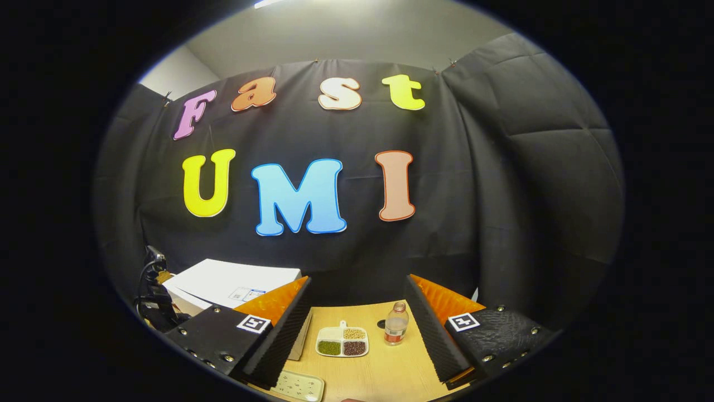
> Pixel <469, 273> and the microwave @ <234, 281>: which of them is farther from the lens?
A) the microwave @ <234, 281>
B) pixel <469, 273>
B
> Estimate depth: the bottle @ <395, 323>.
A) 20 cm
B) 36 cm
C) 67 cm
B
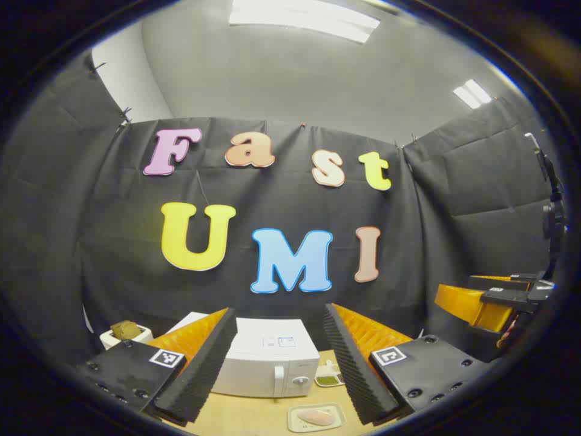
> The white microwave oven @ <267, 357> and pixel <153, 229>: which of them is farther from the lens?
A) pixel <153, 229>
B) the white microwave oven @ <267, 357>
A
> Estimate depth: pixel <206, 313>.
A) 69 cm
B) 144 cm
A
